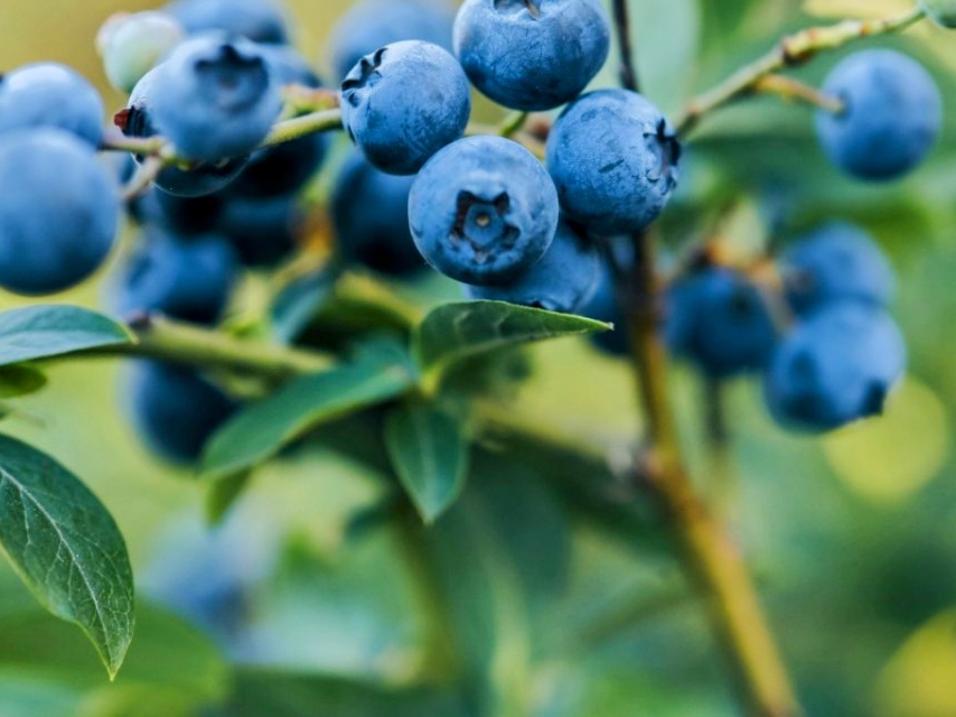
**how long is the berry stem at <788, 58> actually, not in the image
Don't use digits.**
Three centimetres.

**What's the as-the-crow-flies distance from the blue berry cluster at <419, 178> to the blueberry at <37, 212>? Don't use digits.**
Four centimetres.

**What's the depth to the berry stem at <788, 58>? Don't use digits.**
Twenty centimetres.

